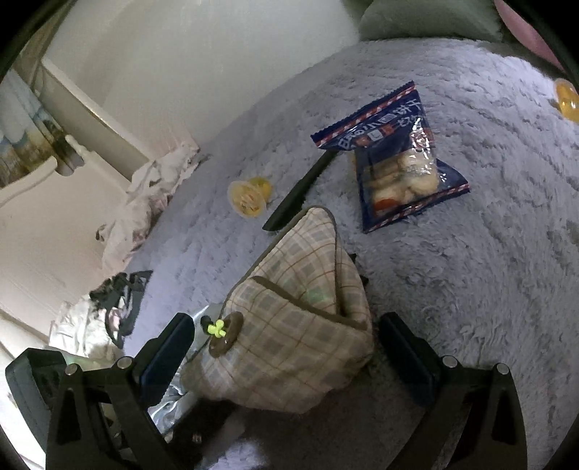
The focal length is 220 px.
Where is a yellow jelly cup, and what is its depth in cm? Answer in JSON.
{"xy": [250, 197], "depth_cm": 21.4}
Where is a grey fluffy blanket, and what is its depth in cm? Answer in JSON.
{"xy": [470, 253], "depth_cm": 8.4}
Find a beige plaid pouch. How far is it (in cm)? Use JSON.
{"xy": [297, 315], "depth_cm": 9.0}
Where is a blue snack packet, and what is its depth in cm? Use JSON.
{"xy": [391, 159], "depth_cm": 11.2}
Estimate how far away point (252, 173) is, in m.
0.30
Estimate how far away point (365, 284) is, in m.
0.12
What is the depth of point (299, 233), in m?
0.12
